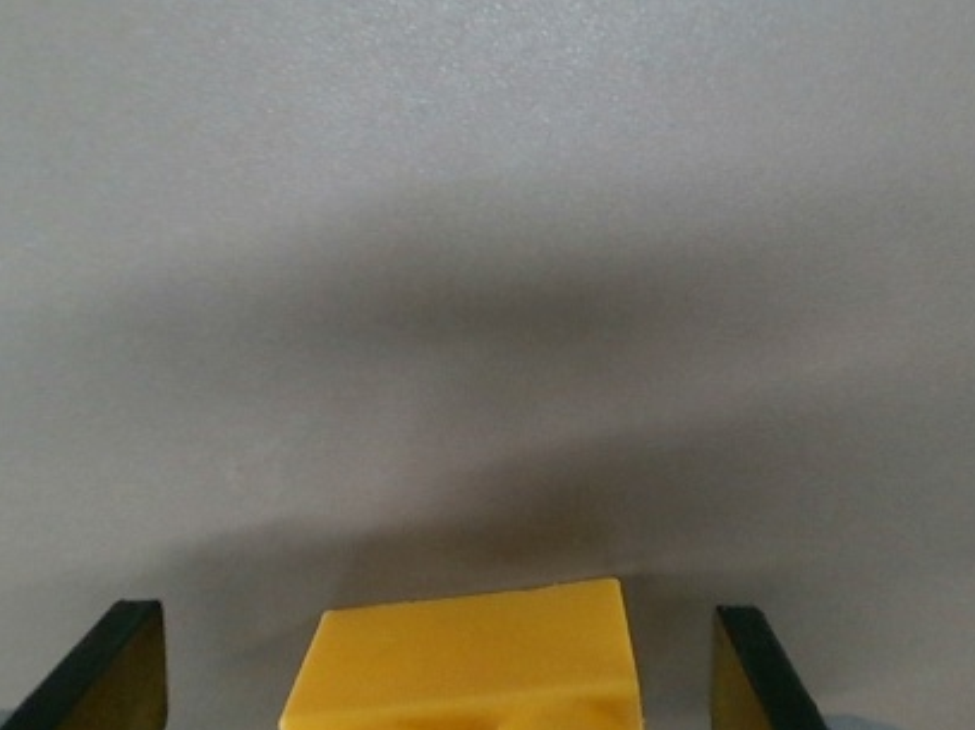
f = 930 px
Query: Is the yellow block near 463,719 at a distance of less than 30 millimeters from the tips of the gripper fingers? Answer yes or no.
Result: Yes.
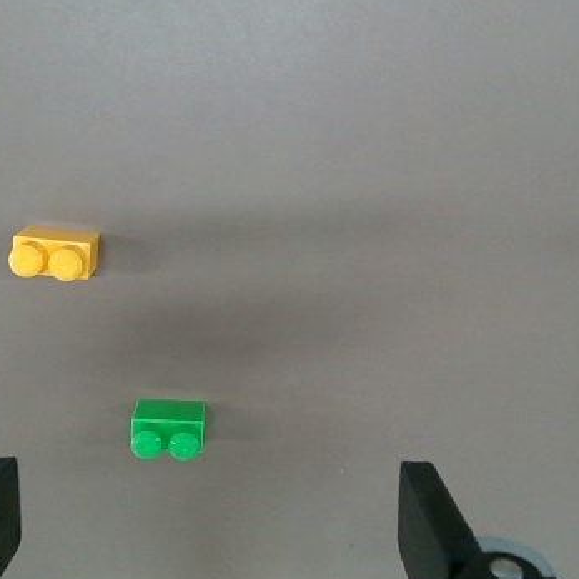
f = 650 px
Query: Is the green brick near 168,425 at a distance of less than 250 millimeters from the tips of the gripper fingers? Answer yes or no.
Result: No.
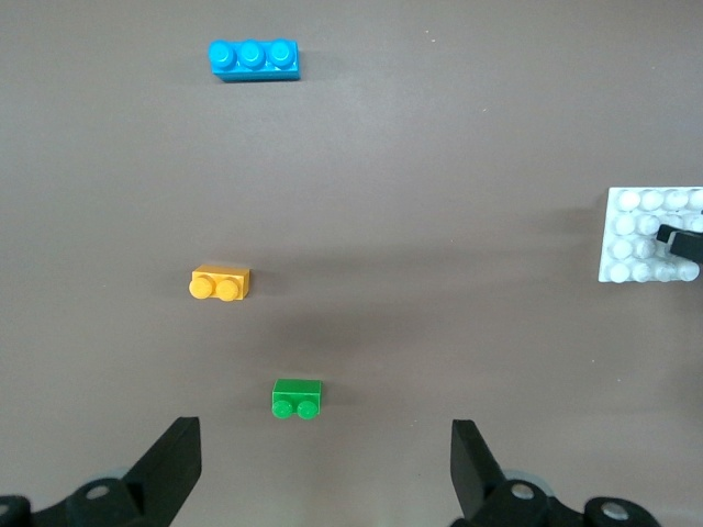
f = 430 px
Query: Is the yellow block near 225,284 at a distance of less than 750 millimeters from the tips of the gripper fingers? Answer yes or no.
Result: Yes.
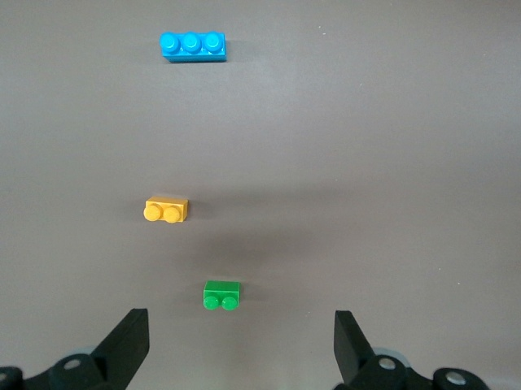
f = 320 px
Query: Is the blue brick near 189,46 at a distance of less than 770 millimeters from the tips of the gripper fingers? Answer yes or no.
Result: Yes.
